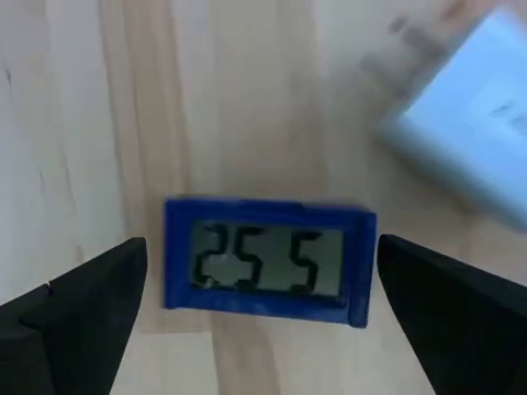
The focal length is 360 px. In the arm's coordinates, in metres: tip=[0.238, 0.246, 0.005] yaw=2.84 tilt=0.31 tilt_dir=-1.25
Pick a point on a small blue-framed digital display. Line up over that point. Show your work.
Small blue-framed digital display: pixel (267, 261)
Where the gripper would land: (270, 254)
Error right in the image: about -0.001 m
Error up in the image: about -0.003 m
Image right, in the arm's axes = (cos(yaw), sin(yaw)) = (cos(2.84), sin(2.84)) = (-0.955, 0.297)
Image up, in the arm's axes = (-sin(yaw), cos(yaw)) = (-0.297, -0.955)
Move = error right * image right + error up * image up = -0.001 * (-0.955, 0.297) + (-0.003) * (-0.297, -0.955) = (0.002, 0.003) m
Goal = tip + move = (0.238, 0.246) + (0.002, 0.003) = (0.240, 0.249) m
Length of the move = sqrt(0.002^2 + 0.003^2) = 0.004 m
Lined up already (within 0.02 m)? 0.004 < 0.02, so yes
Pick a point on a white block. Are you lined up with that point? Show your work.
White block: pixel (485, 121)
Where the gripper would land: (270, 254)
Error right in the image: about 0.054 m
Error up in the image: about 0.039 m
Image right, in the arm's axes = (cos(yaw), sin(yaw)) = (cos(2.84), sin(2.84)) = (-0.955, 0.297)
Image up, in the arm's axes = (-sin(yaw), cos(yaw)) = (-0.297, -0.955)
Move = error right * image right + error up * image up = 0.054 * (-0.955, 0.297) + 0.039 * (-0.297, -0.955) = (-0.063, -0.021) m
Goal = tip + move = (0.238, 0.246) + (-0.063, -0.021) = (0.175, 0.225) m
Length of the move = sqrt((-0.063)^2 + (-0.021)^2) = 0.066 m
Lined up (within 0.02 m)? 0.066 >= 0.02, so no
